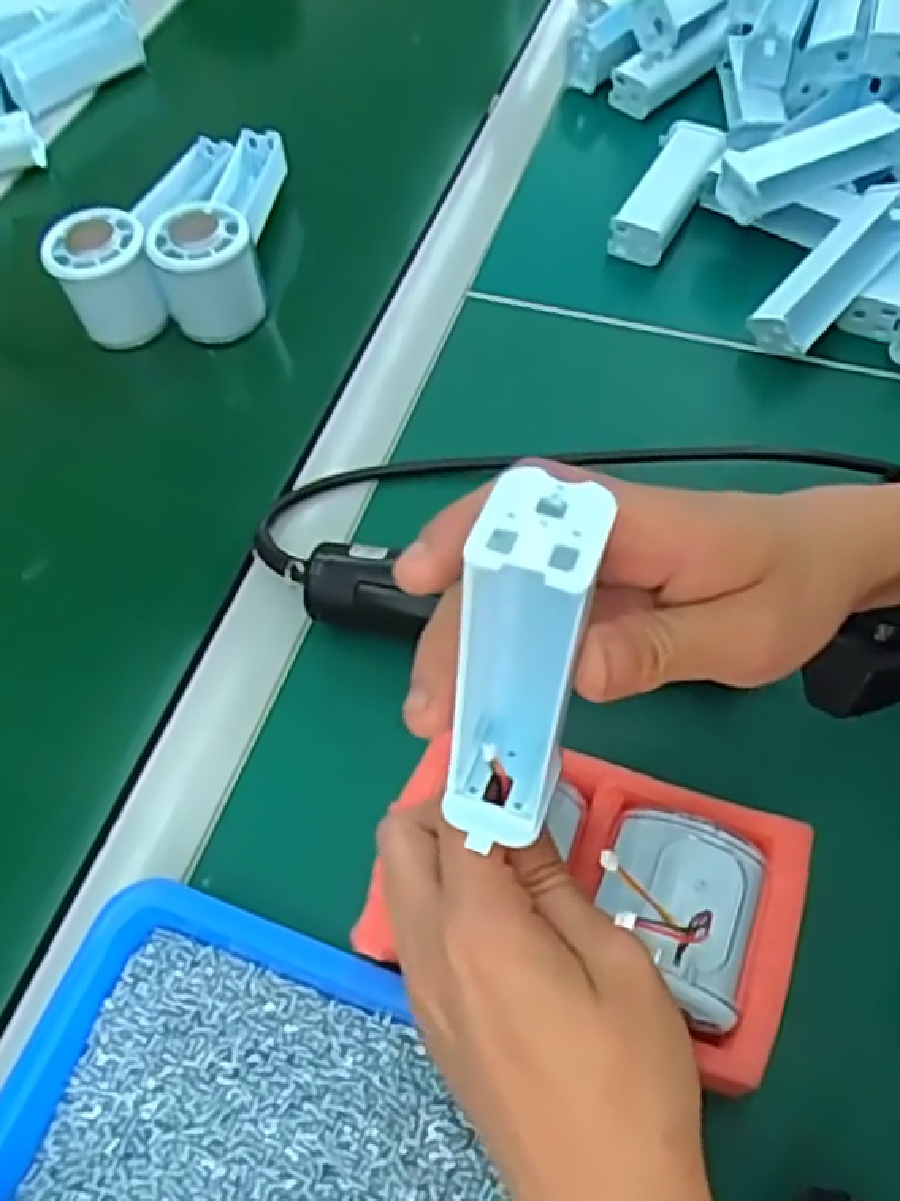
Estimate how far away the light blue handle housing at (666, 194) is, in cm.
54.8
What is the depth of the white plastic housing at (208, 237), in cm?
55.9
